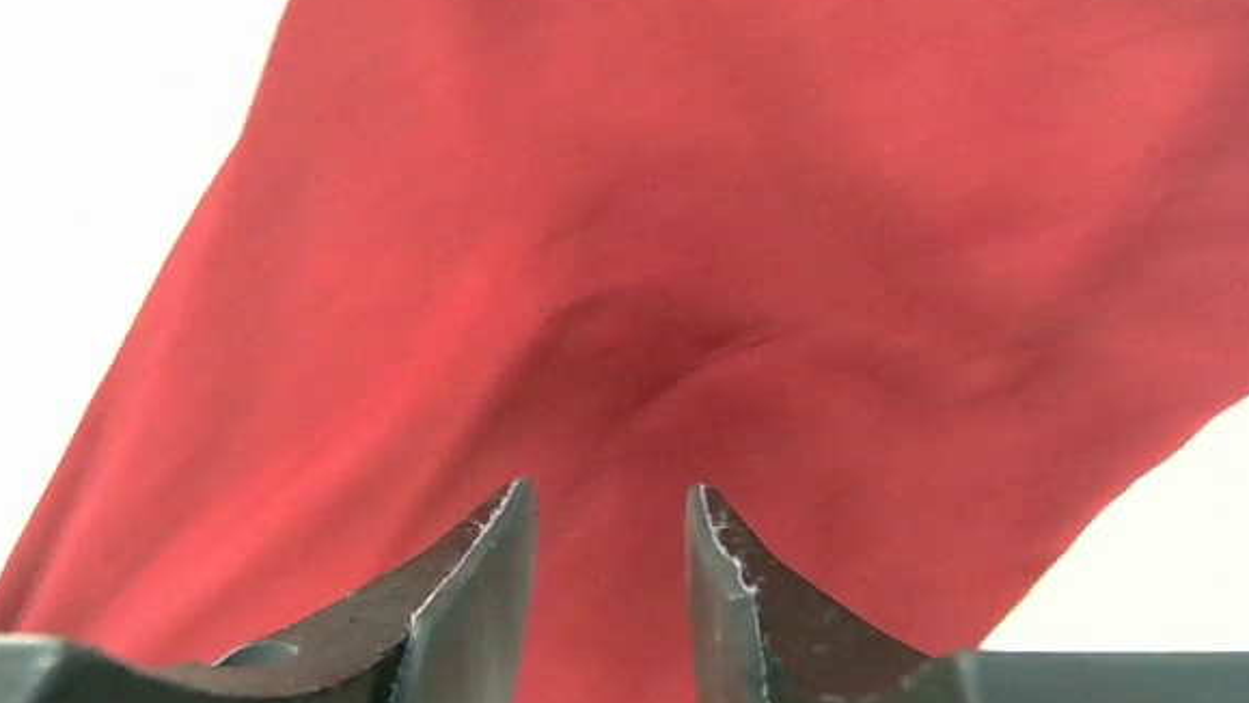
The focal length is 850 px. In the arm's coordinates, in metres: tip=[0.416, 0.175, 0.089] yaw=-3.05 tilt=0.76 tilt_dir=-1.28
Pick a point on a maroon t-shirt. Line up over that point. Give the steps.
Maroon t-shirt: pixel (881, 210)
Spot straight below the gripper: (668, 435)
Gap right in the image ≈ 0.050 m
Gap up in the image ≈ 0.058 m
Image right, in the arm's axes = (cos(yaw), sin(yaw)) = (cos(-3.05), sin(-3.05)) = (-0.996, -0.091)
Image up, in the arm's axes = (-sin(yaw), cos(yaw)) = (0.091, -0.996)
Move = gap right * image right + gap up * image up = 0.050 * (-0.996, -0.091) + 0.058 * (0.091, -0.996) = (-0.045, -0.062) m
New position = tip + move = (0.416, 0.175) + (-0.045, -0.062) = (0.371, 0.113) m
Distance to move = sqrt((-0.045)^2 + (-0.062)^2) = 0.077 m
Already lined up (within 0.02 m)? 0.077 >= 0.02, so no
